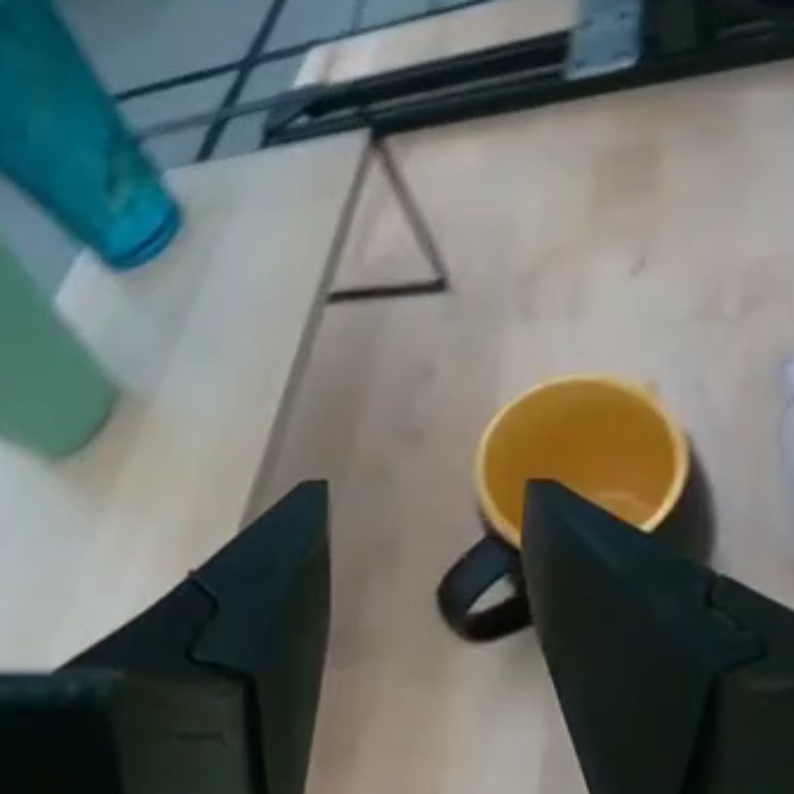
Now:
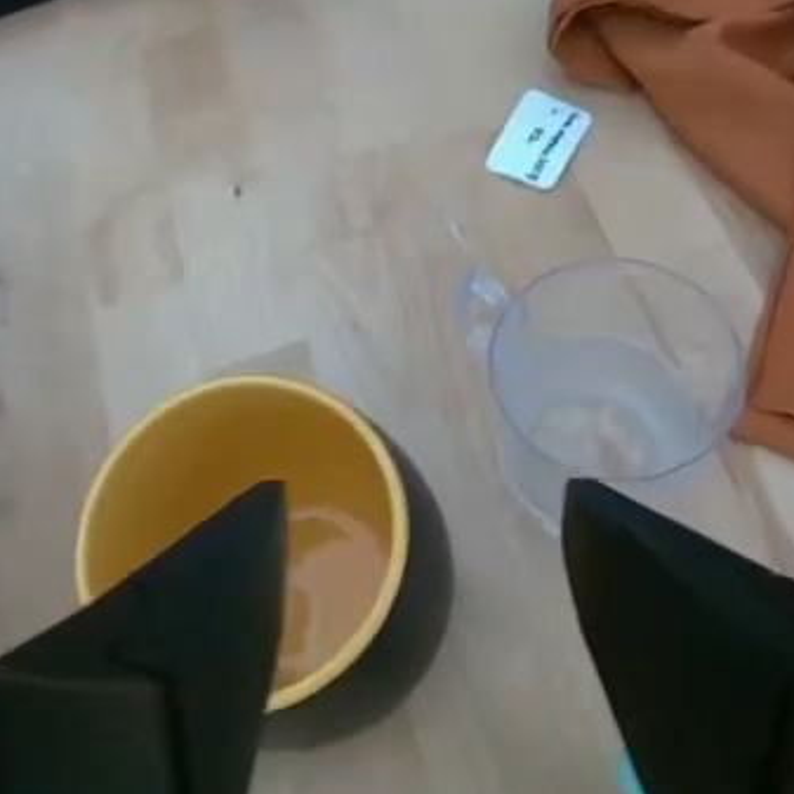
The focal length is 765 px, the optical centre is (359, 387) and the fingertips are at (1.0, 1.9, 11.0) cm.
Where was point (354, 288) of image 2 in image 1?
[708, 356]
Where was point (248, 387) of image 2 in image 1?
[602, 384]
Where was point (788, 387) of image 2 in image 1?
out of view
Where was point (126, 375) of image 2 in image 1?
[520, 375]
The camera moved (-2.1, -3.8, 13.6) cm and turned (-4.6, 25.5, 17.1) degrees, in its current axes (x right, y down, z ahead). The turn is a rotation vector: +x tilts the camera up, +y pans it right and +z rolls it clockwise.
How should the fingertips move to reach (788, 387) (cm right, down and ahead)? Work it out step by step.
Match in image 1: out of view, so can't triangulate
Depth by eye ≈ 29.0 cm
Right of the camera = (x - centre x) · depth / focal length = (788 - 359) · 29.0 / 765 = 16.3 cm
Down from the camera = (y - centre y) · depth / focal length = (387 - 387) · 29.0 / 765 = 0.0 cm
Offset = (right, down, depth) - fingertips = (16.3, 0.0, 29.0) - (1.0, 1.9, 11.0) = (15.3, -1.9, 18.0) cm
Between the fingers? no
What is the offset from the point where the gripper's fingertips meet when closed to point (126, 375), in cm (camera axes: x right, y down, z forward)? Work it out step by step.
Match in image 1: (520, 375)
Lens distortion: small
With the camera's turn undone = (520, 375) rotated by (4.6, -25.5, -17.1) degrees = (158, 317)
Parallax in y = 317 - 375 = -58 px
Pixels from centre = 317 - 387 = -70 px
Depth = (focal length · move down - pixels from centre · move ahead) / parallax = (765 · (-3.8) - (-70) · 13.6) / (-58) = (-2907 - (-952)) / (-58) = -1955 / (-58) = 33.7 cm
Right of the camera = (x - centre x) · depth / focal length = (126 - 359) · 33.7 / 765 = -10.3 cm
Down from the camera = (y - centre y) · depth / focal length = (375 - 387) · 33.7 / 765 = -0.5 cm
Offset = (right, down, depth) - fingertips = (-10.3, -0.5, 33.7) - (1.0, 1.9, 11.0) = (-11.3, -2.4, 22.7) cm
Between the fingers? no
